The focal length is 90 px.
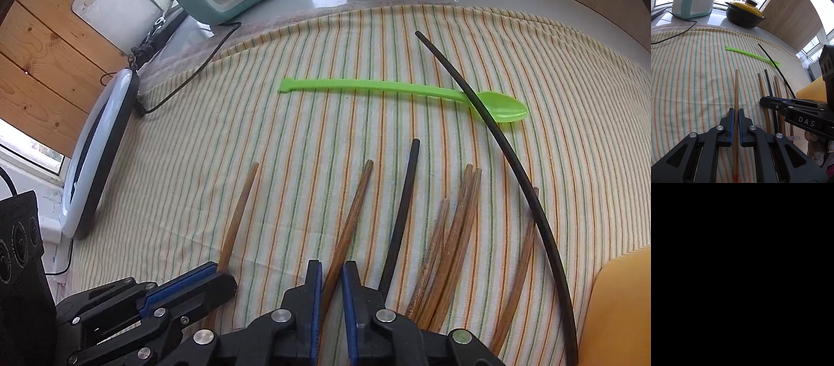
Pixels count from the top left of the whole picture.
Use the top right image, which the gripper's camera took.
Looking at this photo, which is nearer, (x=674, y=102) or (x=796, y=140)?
(x=674, y=102)

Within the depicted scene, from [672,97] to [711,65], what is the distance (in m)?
0.09

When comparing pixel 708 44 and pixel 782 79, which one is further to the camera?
pixel 782 79

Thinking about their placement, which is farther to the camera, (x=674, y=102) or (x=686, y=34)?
(x=686, y=34)

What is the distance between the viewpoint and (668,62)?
0.335ft

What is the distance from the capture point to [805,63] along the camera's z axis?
1.984 feet

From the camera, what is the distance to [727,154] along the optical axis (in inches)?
3.97

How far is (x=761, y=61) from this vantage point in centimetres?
22.0

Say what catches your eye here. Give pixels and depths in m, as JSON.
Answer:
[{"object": "brown wooden chopstick", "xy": [736, 87], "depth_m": 0.145}, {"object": "striped cloth", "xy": [678, 84], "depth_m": 0.103}]

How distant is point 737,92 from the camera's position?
0.14 metres

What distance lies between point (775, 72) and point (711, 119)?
0.21 meters

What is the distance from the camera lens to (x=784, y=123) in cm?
17.4

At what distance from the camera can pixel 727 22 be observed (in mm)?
247

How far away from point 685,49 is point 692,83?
0.256 feet

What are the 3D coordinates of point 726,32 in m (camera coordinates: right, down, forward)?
(-0.042, -0.165, 0.201)

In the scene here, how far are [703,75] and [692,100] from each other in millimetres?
45

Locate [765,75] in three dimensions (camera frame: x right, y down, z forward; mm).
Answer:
(58, -39, 205)

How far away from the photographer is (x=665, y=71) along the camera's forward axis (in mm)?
95
